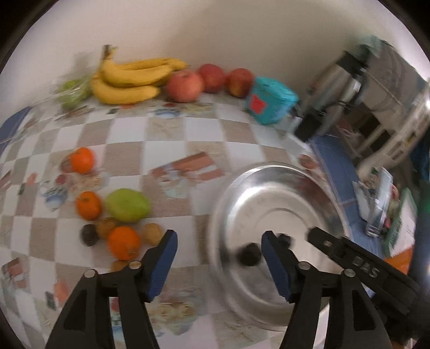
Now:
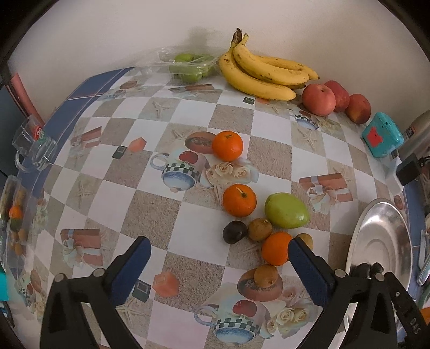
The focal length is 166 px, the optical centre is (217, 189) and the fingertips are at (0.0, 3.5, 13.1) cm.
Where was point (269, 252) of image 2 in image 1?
[113, 248]
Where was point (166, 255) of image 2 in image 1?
[55, 265]
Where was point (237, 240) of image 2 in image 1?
[95, 242]
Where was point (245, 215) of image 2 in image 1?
[94, 218]
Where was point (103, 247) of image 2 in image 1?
[23, 271]
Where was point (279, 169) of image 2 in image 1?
[129, 167]
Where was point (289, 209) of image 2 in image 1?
[120, 203]
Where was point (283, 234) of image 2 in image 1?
[121, 228]
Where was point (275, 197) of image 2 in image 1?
[111, 194]
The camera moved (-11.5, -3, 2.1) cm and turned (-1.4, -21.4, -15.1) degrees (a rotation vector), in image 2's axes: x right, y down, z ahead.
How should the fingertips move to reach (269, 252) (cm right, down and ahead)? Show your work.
In image 1: (113, 248)
Lens distortion: too large to triangulate
Depth: about 14.9 cm
Right of the camera: about 5.2 cm
Down from the camera: about 6.3 cm
From the fingertips = (right, down, depth) - fingertips = (5.2, 6.3, 14.9) - (0.0, 3.5, 13.1) = (5.2, 2.8, 1.8) cm
Between the fingers? no
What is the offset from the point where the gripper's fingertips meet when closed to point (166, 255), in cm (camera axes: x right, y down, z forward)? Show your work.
In image 1: (55, 265)
Lens distortion: too large to triangulate
Depth: about 16.9 cm
Right of the camera: about -5.8 cm
Down from the camera: about 7.4 cm
From the fingertips = (right, down, depth) - fingertips = (-5.8, 7.4, 16.9) - (0.0, 3.5, 13.1) = (-5.8, 3.9, 3.8) cm
Between the fingers? no
